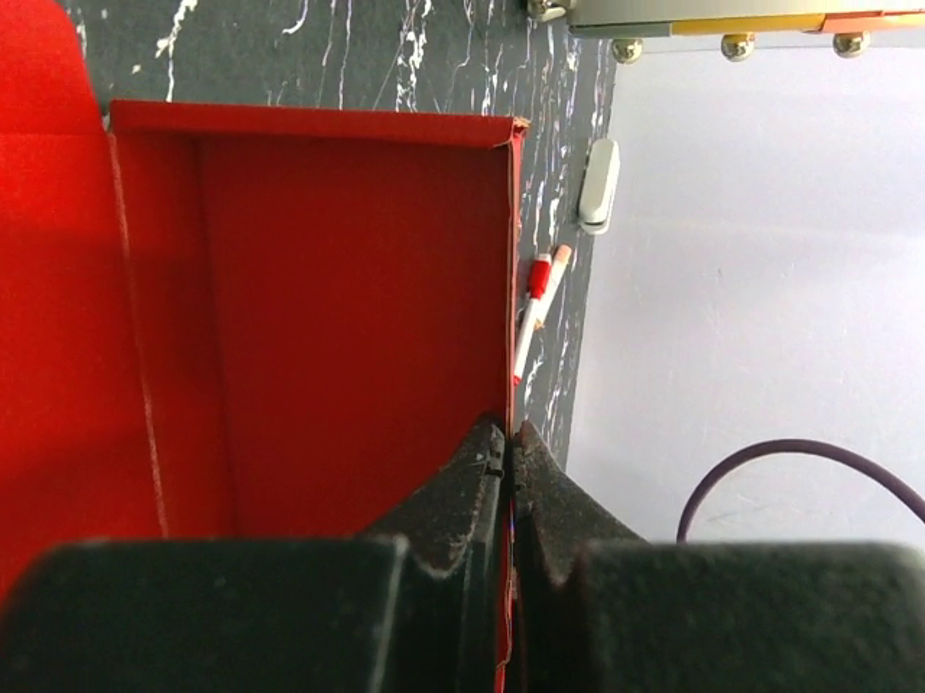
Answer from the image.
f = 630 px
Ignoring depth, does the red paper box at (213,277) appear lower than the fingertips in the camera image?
No.
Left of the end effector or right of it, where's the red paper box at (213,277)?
Left for the red paper box at (213,277).
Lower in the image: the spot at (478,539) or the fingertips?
The spot at (478,539) is lower in the image.
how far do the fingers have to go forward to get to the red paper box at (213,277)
The red paper box at (213,277): 30 mm.
